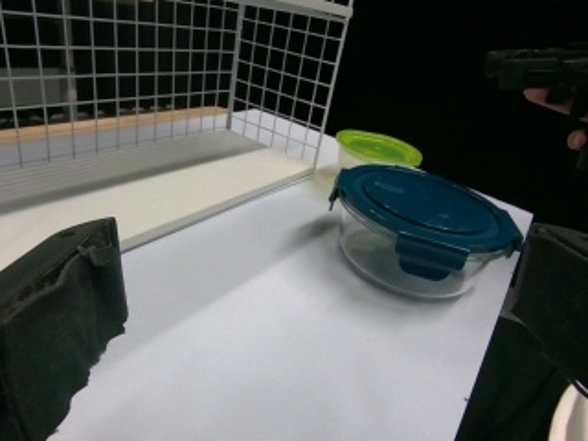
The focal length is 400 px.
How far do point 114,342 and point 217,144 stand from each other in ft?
1.08

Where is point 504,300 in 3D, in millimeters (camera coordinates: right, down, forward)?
(193, 73, 370)

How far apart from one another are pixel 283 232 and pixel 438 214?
0.456 ft

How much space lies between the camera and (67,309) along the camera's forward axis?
6.6 centimetres

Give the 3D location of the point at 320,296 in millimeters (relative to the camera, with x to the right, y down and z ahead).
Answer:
(20, 59, 309)

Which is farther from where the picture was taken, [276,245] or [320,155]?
[320,155]

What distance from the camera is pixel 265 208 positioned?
1.364 feet

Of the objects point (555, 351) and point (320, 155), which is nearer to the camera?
point (555, 351)

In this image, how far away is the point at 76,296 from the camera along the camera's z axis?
0.07m

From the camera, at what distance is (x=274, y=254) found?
13.69 inches

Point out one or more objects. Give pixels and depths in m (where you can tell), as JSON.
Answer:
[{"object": "white two-tier wire shelf rack", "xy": [103, 184]}, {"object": "yellow-green lid", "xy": [375, 146], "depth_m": 0.506}, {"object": "dark blue clip lid", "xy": [419, 221], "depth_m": 0.310}]

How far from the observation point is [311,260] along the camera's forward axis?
0.35 m

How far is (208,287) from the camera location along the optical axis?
29.2 centimetres

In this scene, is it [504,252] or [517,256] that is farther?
[517,256]

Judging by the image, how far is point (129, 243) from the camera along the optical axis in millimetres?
306

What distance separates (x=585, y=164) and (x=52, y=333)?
0.46 m

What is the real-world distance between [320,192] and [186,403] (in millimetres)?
317

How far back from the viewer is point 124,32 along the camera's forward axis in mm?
492
